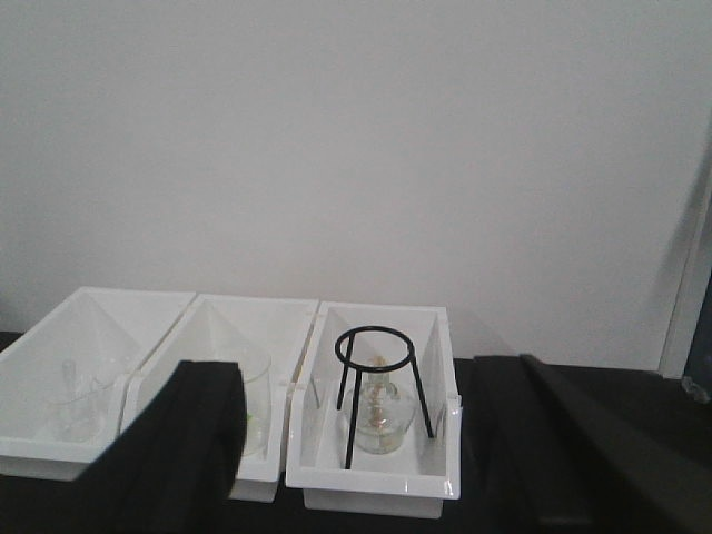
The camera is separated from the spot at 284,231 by 71.0cm.
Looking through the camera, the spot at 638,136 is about 61.8cm away.
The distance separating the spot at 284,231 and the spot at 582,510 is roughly 65.1cm.
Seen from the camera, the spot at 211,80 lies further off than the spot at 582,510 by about 57.3cm.
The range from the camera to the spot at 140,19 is 63.0cm.
